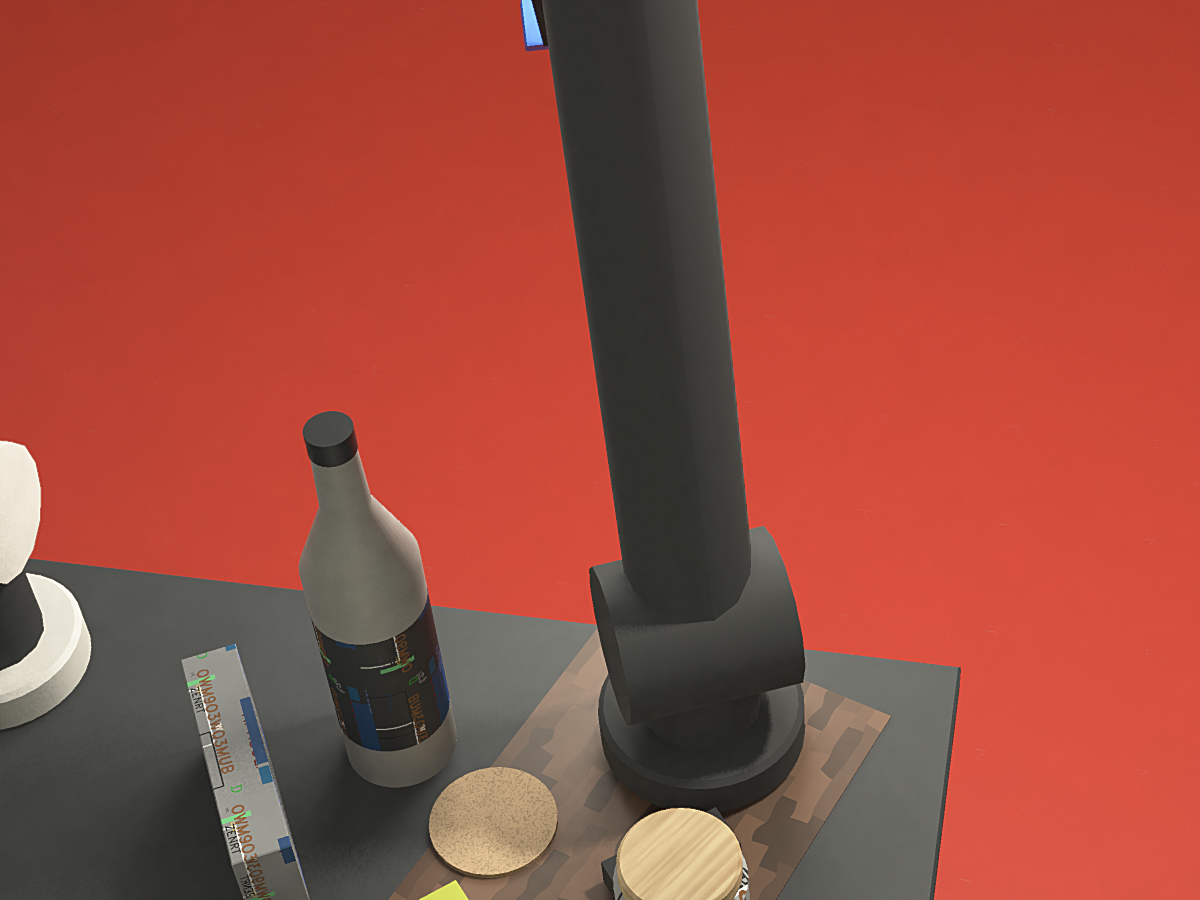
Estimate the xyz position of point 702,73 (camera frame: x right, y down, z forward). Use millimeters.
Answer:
(55, -201, 1112)

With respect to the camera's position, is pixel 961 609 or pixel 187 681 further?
pixel 961 609

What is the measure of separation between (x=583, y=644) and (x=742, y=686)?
0.200 m

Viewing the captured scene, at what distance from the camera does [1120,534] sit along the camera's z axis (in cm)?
240.4

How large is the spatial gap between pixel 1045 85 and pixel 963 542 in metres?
0.914

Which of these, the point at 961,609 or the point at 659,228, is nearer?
the point at 659,228

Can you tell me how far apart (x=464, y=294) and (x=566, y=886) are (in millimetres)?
1548

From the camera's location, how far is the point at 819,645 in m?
2.322

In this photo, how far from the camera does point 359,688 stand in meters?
1.332

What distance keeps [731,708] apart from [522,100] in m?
1.901

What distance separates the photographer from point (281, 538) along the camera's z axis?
250.3 centimetres

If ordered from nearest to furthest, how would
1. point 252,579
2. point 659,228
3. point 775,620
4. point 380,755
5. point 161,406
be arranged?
point 659,228 < point 775,620 < point 380,755 < point 252,579 < point 161,406

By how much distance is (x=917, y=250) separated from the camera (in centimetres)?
278.9

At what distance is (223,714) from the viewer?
4.395ft

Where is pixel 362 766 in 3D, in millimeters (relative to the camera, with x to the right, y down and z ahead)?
(-159, 213, 1400)

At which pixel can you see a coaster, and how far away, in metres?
(493, 822), 1.372 metres

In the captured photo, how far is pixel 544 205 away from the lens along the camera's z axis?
292.1 cm

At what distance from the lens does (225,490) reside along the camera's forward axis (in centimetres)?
256.8
